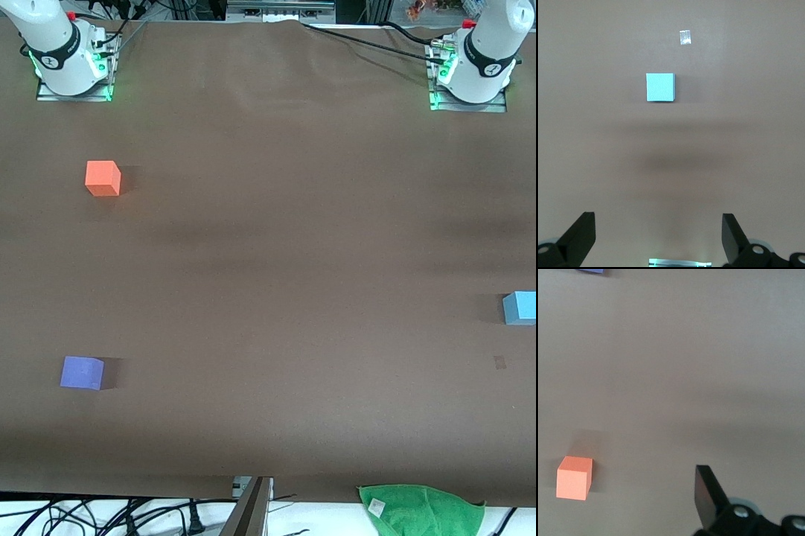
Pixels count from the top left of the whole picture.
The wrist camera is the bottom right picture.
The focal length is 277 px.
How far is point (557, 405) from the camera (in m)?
0.585
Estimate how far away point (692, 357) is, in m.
0.560
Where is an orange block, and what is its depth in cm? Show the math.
Position in the image: (573, 477)
Edge pixels: (572, 499), (575, 457)
Size in the image = sqrt((575 - 572)**2 + (499 - 457)**2) = 42 px
Physical size ~ 8.3 cm
Depth = focal length * physical size / size in the image = 277 * 8.3 / 42 = 54.7 cm
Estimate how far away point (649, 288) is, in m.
0.538
